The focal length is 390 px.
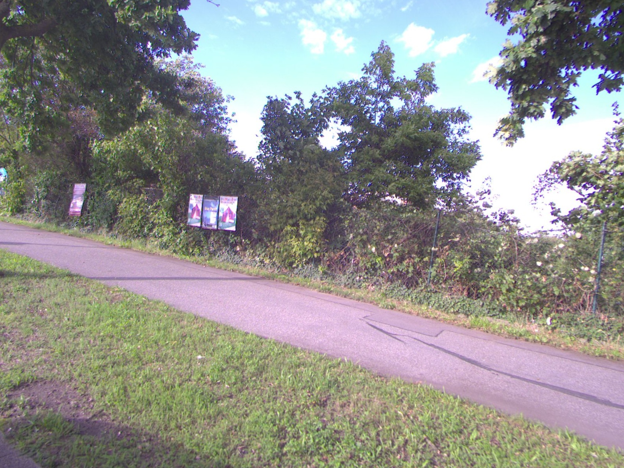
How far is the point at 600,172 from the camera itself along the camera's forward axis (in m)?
7.58

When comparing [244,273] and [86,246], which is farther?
[86,246]

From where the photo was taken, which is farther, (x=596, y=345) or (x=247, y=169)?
(x=247, y=169)

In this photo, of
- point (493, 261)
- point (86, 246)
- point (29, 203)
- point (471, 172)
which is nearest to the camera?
point (493, 261)

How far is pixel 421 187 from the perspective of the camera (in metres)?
9.26

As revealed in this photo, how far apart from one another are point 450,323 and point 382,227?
7.72 feet

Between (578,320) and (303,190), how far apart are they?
5.76 metres

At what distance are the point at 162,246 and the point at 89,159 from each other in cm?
567

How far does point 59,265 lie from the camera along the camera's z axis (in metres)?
7.99

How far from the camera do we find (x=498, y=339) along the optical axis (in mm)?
5886

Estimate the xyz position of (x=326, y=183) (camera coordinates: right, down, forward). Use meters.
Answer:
(0.33, -1.11, 8.84)

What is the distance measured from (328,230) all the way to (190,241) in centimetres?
391

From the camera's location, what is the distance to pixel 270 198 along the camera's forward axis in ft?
34.6

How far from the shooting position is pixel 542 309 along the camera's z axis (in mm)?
6436

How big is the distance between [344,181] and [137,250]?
6.46 metres

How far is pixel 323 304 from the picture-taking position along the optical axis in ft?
22.5

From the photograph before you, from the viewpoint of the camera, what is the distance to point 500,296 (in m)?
6.74

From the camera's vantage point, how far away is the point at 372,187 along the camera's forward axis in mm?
9770

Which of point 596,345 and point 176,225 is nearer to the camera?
point 596,345

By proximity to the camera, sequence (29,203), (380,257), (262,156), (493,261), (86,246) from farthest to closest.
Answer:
(29,203) → (86,246) → (262,156) → (380,257) → (493,261)

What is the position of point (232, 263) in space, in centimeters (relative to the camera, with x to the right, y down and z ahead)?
(-203, 72, 998)

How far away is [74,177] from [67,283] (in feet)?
37.0

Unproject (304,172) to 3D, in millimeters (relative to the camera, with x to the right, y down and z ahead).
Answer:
(-190, -1519, 10046)
